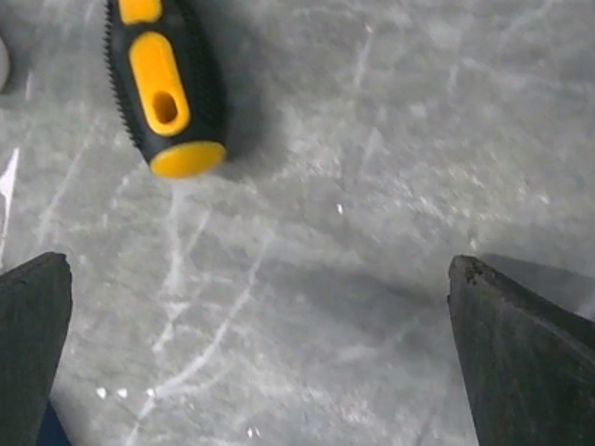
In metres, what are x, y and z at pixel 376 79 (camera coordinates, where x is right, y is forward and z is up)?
(0.020, 0.164, 0.037)

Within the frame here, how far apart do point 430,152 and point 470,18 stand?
3.3 cm

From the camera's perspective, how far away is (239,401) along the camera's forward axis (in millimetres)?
192

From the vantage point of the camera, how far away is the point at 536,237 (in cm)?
14.6

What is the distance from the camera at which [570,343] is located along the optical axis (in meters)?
0.095

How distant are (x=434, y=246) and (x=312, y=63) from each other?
5.9 cm

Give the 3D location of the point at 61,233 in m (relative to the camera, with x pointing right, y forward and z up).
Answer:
(-0.085, 0.233, -0.004)

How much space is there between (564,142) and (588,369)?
0.229 ft

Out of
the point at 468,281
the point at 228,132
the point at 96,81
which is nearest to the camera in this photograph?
the point at 468,281

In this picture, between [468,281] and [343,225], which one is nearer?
[468,281]

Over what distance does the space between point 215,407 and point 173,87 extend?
0.315ft

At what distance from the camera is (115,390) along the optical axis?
220 mm

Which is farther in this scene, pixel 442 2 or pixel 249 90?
pixel 249 90

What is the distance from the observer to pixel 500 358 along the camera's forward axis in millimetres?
118

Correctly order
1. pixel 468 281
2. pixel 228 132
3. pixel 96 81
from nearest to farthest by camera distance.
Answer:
pixel 468 281, pixel 228 132, pixel 96 81

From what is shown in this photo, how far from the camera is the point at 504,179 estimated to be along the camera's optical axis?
0.488 feet

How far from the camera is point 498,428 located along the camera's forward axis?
0.119 metres

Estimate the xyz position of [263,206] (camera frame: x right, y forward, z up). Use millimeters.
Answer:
(-10, 185, 5)

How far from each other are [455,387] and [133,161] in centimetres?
12.2

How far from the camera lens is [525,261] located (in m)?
0.147

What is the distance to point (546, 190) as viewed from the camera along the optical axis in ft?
0.472

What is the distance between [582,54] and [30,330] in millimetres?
128

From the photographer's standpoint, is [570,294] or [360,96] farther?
[360,96]
